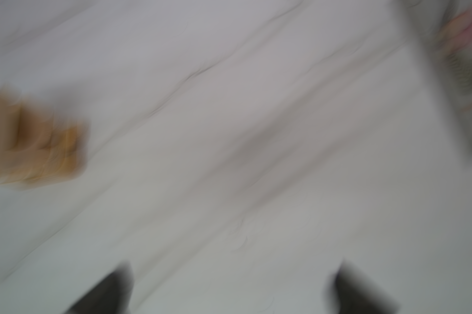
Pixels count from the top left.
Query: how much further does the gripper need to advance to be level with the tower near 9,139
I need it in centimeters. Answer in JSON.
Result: {"result_cm": 13.3}
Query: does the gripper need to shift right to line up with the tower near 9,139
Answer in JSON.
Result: {"result": false}
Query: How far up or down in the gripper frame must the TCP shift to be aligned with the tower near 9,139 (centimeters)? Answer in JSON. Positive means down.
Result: {"down_cm": -1.2}
